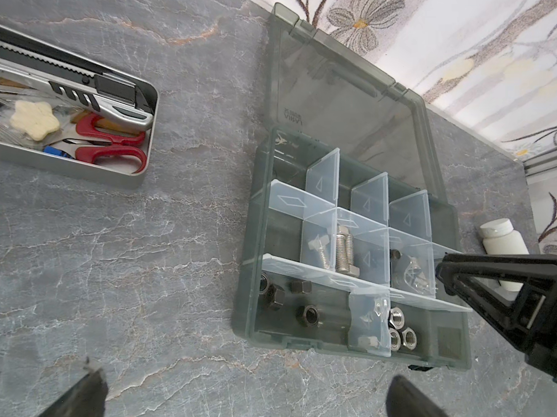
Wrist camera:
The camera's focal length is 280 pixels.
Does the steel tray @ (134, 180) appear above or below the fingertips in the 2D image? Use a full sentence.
In the 2D image, the steel tray @ (134, 180) is above the fingertips.
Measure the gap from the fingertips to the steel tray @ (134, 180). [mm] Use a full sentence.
The separation between the fingertips and the steel tray measures 184mm.
